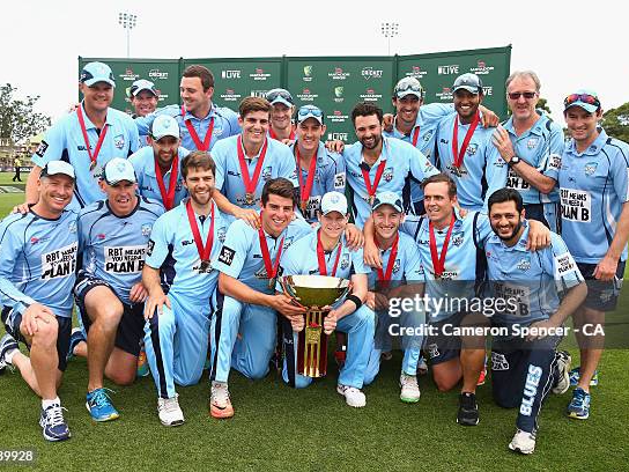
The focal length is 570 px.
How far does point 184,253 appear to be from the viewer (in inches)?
165

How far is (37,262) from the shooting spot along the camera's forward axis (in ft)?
12.3

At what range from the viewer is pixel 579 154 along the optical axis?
13.3 feet

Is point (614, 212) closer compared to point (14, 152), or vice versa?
point (614, 212)

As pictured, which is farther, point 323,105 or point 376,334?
point 323,105

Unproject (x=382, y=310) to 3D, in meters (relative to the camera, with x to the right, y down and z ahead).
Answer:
(0.53, 0.58, 4.45)

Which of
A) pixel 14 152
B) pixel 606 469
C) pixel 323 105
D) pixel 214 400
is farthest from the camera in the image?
pixel 14 152

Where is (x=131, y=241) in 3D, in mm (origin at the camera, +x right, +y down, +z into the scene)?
(-1362, 39, 4230)

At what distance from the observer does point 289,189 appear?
4061 mm

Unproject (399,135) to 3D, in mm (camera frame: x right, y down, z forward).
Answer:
(830, -976, 5572)

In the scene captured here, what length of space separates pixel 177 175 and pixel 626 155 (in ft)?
10.9

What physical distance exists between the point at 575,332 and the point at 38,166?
4372mm

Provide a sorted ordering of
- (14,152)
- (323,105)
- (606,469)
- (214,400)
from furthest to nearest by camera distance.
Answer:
(14,152), (323,105), (214,400), (606,469)

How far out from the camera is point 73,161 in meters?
4.68

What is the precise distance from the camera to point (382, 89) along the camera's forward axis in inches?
425

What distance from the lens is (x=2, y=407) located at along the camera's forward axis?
3775mm

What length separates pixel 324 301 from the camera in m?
3.82

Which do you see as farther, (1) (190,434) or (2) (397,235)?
(2) (397,235)

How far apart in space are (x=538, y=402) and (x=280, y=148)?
2.74 m

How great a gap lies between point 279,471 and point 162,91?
9.96m

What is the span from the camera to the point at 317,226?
451cm

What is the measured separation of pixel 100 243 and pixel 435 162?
9.84 feet

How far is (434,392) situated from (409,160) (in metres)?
1.93
